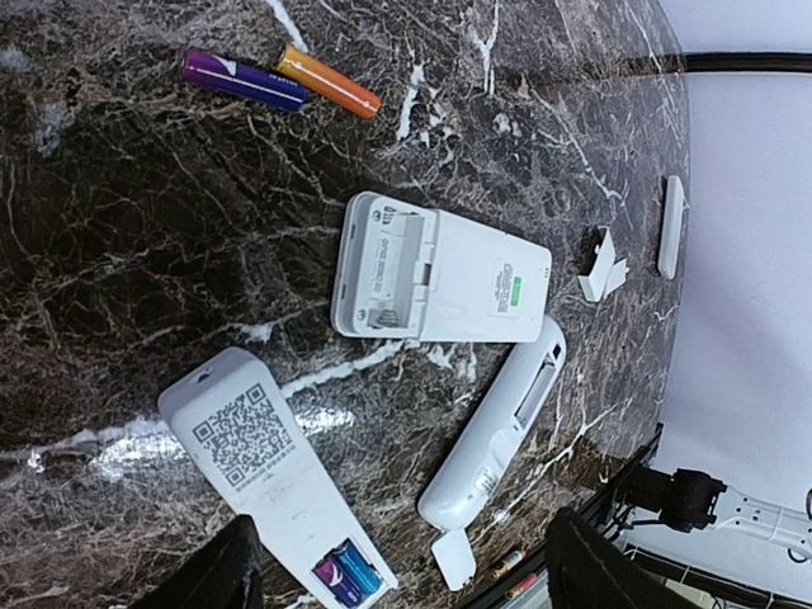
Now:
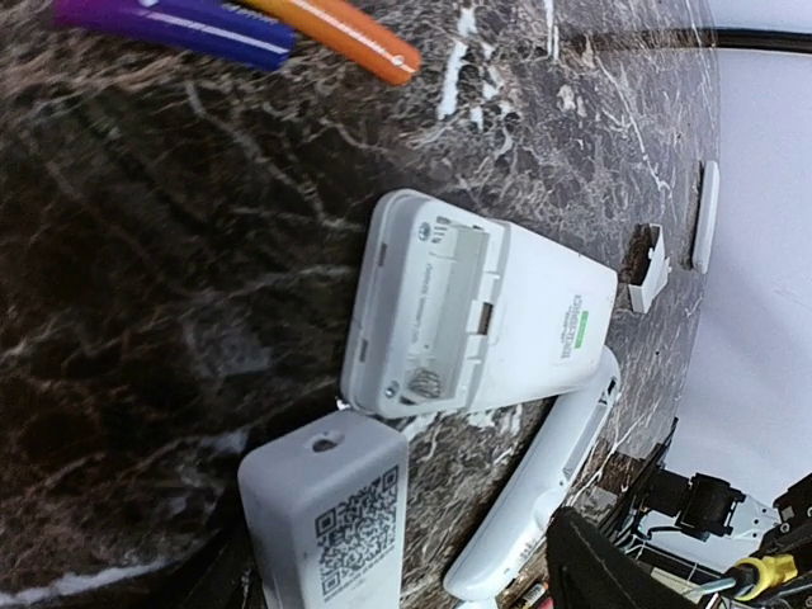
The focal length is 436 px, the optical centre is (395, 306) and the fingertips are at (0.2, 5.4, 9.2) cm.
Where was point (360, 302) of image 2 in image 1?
[341, 259]
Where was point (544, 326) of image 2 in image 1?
[478, 284]
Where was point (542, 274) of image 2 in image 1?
[471, 245]
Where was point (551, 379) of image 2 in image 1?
[490, 327]
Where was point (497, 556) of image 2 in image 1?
[462, 485]
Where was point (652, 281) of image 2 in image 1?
[602, 273]
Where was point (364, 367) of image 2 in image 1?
[344, 301]
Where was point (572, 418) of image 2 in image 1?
[520, 372]
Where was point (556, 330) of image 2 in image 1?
[490, 288]
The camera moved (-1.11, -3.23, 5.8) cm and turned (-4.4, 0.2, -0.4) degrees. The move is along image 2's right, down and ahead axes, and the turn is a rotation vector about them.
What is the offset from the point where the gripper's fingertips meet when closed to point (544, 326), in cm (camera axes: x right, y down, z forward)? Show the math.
Same point in image 1: (478, 284)
Lens distortion: small
Without the rotation = (478, 284) rotated by (4.4, -0.2, 0.4) degrees = (477, 251)
Shift in y = 251 − 326 = -75 px
Pixels from centre = 251 − 306 = -55 px
Depth = (focal length × move down − pixels from centre × move ahead) / shift = (436 × (-3.23) − (-55) × 5.8) / (-75) = (-1408.28 − (-319)) / (-75) = -1089.28 / (-75) = 14.5 cm
Right of the camera ≈ 5.2 cm
Down from the camera ≈ 0.7 cm
From the fingertips = (right, down, depth) − fingertips = (5.2, 0.7, 14.5) − (0.2, 5.4, 9.2) = (5.0, -4.7, 5.3) cm
Between the fingers? no
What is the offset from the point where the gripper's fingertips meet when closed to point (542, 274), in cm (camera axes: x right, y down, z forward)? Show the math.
Same point in image 1: (471, 245)
Lens distortion: small
Without the rotation = (471, 245) rotated by (4.4, -0.2, 0.4) degrees = (471, 211)
Shift in x = 471 − 542 = -71 px
Pixels from centre = 471 − 395 = 76 px
Depth = (focal length × move right − pixels from centre × move ahead) / shift = (436 × (-1.11) − 76 × 5.8) / (-71) = (-483.96 − 440.8) / (-71) = -924.76 / (-71) = 13.0 cm
Right of the camera ≈ 4.6 cm
Down from the camera ≈ -1.0 cm
From the fingertips = (right, down, depth) − fingertips = (4.6, -1.0, 13.0) − (0.2, 5.4, 9.2) = (4.4, -6.4, 3.8) cm
Between the fingers? no
